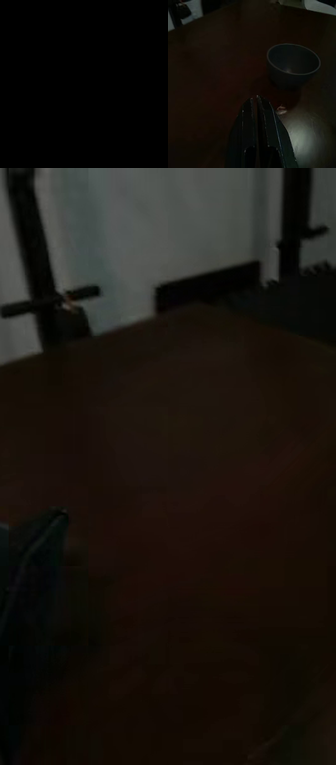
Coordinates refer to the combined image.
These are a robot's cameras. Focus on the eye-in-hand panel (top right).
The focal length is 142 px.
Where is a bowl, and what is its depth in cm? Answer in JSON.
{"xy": [293, 64], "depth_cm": 27.0}
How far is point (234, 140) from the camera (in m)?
0.070
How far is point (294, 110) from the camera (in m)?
0.225
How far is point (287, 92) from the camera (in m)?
0.250
